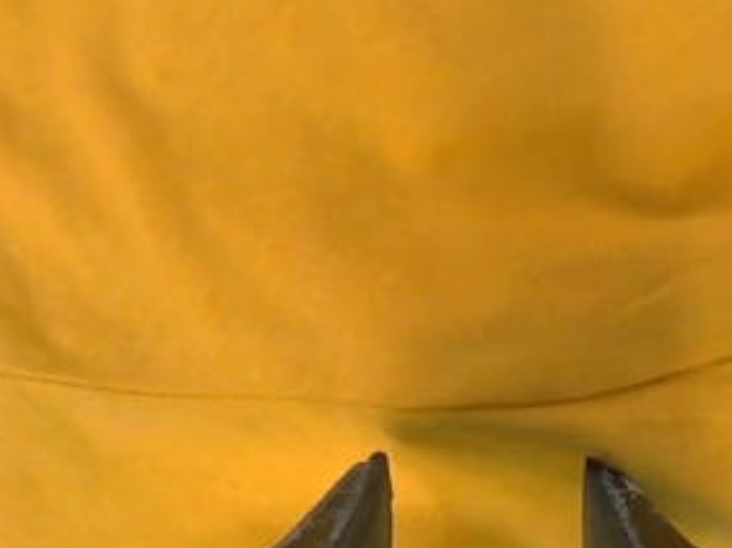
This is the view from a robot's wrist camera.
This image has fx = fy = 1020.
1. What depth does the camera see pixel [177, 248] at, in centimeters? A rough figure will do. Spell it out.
seventeen centimetres
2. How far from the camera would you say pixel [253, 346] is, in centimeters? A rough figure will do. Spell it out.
seventeen centimetres
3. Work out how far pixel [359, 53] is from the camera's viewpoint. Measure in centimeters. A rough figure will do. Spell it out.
seventeen centimetres
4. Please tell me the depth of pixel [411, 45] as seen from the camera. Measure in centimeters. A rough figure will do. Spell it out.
seventeen centimetres
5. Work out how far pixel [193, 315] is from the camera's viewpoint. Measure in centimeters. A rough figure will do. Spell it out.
seventeen centimetres
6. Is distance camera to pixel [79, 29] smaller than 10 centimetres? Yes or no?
no
